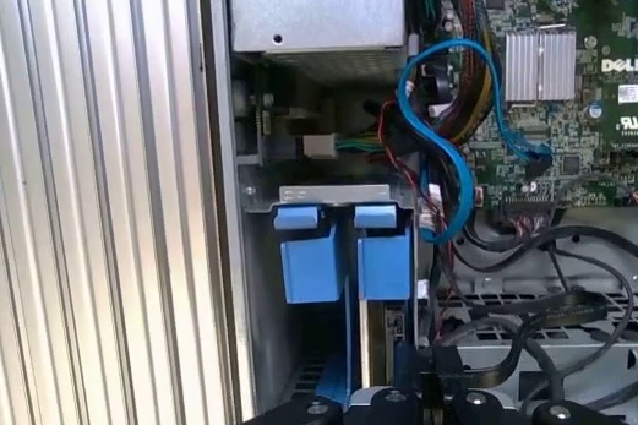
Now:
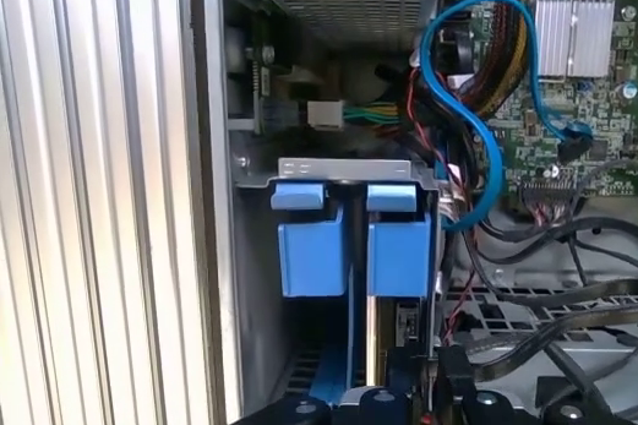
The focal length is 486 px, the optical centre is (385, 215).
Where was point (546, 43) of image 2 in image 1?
[517, 72]
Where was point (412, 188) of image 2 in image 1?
[392, 207]
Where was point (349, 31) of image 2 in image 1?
[338, 74]
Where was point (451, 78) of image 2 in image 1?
[431, 108]
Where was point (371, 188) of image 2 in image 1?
[358, 208]
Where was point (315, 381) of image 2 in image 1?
[320, 381]
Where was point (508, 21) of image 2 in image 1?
[475, 60]
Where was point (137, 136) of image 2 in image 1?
[155, 169]
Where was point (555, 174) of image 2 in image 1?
[533, 189]
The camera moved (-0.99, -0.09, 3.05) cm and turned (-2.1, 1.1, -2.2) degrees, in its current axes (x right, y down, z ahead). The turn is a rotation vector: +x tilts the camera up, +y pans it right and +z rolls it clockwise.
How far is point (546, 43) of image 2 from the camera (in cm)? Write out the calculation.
Match in image 1: (517, 72)
Lens distortion: small
Corrected for the turn = (517, 72) rotated by (2.1, -1.1, 2.2) degrees = (514, 58)
Parallax in x = 514 - 546 = -32 px
Pixels from centre = 514 - 385 = 129 px
Depth = (focal length * move right - pixels from centre * move ahead) / parallax = (486 * (-0.99) - 129 * 3.05) / (-32) = (-481.14 - 393.45) / (-32) = -874.59 / (-32) = 27.3 cm
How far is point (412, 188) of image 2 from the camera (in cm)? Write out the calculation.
Match in image 1: (392, 207)
Lens distortion: small
Corrected for the turn = (392, 207) rotated by (2.1, -1.1, 2.2) degrees = (383, 189)
Parallax in x = 383 - 412 = -29 px
Pixels from centre = 383 - 385 = -2 px
Depth = (focal length * move right - pixels from centre * move ahead) / parallax = (486 * (-0.99) - (-2) * 3.05) / (-29) = (-481.14 - (-6.1)) / (-29) = -475.04 / (-29) = 16.4 cm
